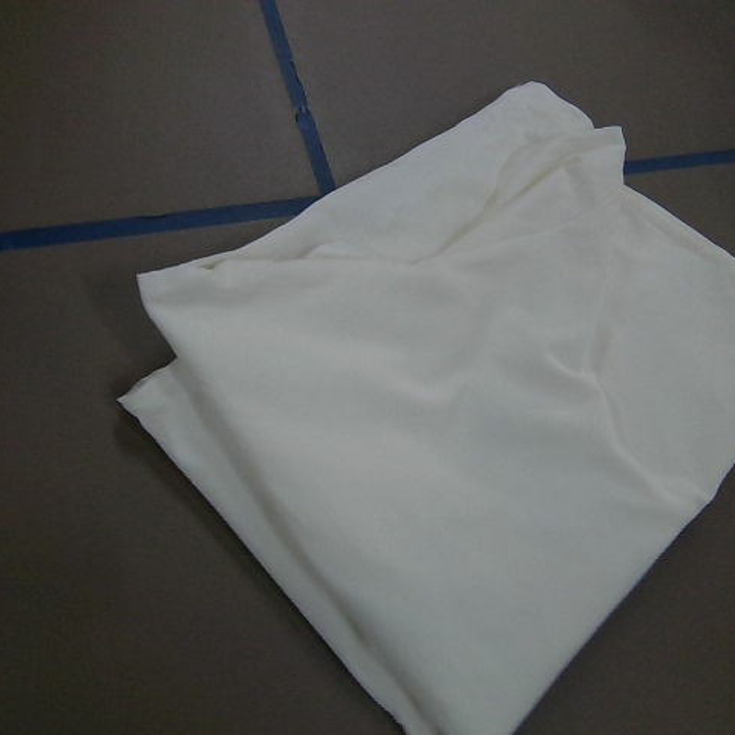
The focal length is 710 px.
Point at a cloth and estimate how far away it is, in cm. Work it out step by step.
Position in the image: (458, 397)
Edges: (298, 218), (648, 565)
Size in pixels = √((648 − 298)² + (565 − 218)²) = 493 px
True size ≈ 26.0 cm
Depth = focal length × true size / size in pixels = 710 × 26.0 / 493 = 37.4 cm
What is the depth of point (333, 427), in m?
0.350
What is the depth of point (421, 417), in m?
0.371
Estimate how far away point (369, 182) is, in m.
0.397
